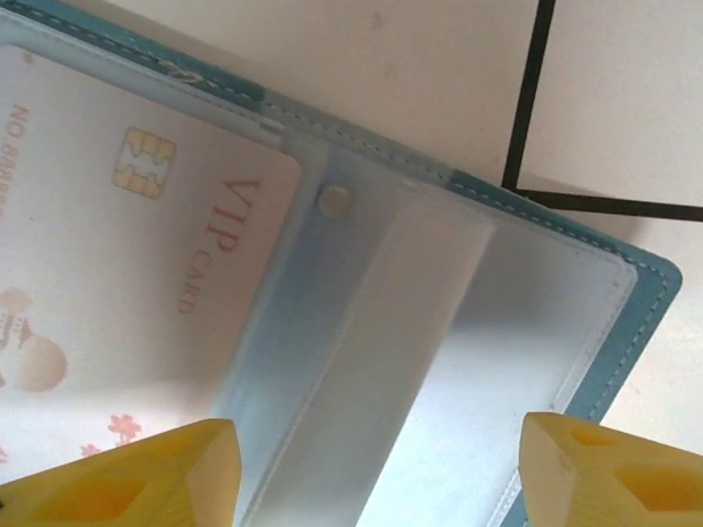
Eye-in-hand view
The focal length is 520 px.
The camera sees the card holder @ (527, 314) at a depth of 122 mm.
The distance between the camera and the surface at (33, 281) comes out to 102 mm.
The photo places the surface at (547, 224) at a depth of 115 mm.
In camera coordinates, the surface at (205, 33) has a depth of 97 mm.
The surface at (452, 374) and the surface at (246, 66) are 81 mm apart.
